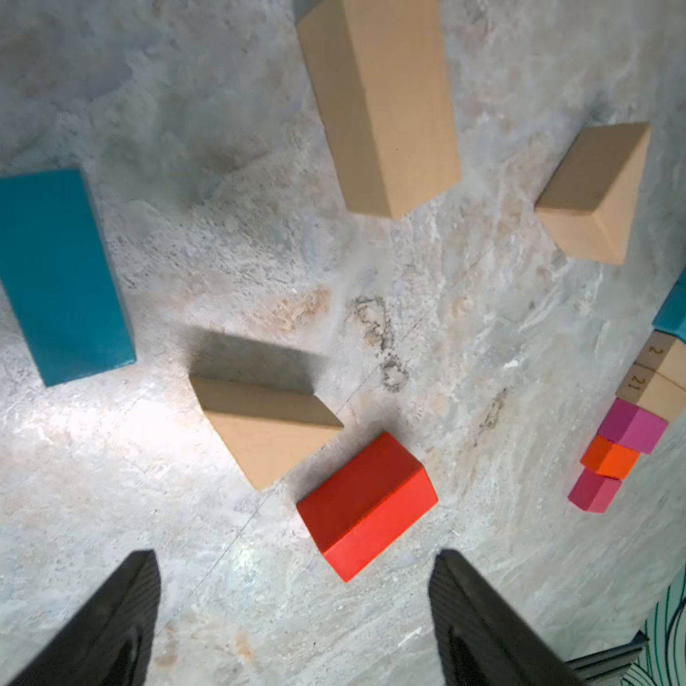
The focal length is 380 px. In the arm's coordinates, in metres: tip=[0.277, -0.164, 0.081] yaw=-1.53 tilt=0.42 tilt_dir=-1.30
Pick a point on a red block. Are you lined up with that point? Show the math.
Red block: at (376, 496)
Spot straight below the gripper: (240, 458)
Error right in the picture ≈ 0.061 m
Error up in the picture ≈ -0.041 m
Picture right, in the arm's axes = (cos(yaw), sin(yaw)) = (cos(-1.53), sin(-1.53)) = (0.041, -0.999)
Picture up, in the arm's axes = (-sin(yaw), cos(yaw)) = (0.999, 0.041)
Move = error right × picture right + error up × picture up = 0.061 × (0.041, -0.999) + (-0.041) × (0.999, 0.041) = (-0.038, -0.063) m
Goal = tip + move = (0.277, -0.164) + (-0.038, -0.063) = (0.239, -0.227) m
Length of the move = √((-0.038)² + (-0.063)²) = 0.074 m
Lined up (within 0.02 m)? 0.074 ≥ 0.02, so no
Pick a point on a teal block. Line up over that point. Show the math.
Teal block: at (33, 212)
Spot straight below the gripper: (240, 458)
Error right in the picture ≈ -0.046 m
Error up in the picture ≈ 0.077 m
Picture right, in the arm's axes = (cos(yaw), sin(yaw)) = (cos(-1.53), sin(-1.53)) = (0.041, -0.999)
Picture up, in the arm's axes = (-sin(yaw), cos(yaw)) = (0.999, 0.041)
Move = error right × picture right + error up × picture up = -0.046 × (0.041, -0.999) + 0.077 × (0.999, 0.041) = (0.075, 0.049) m
Goal = tip + move = (0.277, -0.164) + (0.075, 0.049) = (0.352, -0.115) m
Length of the move = √(0.075² + 0.049²) = 0.090 m
Already lined up (within 0.02 m)? 0.090 ≥ 0.02, so no
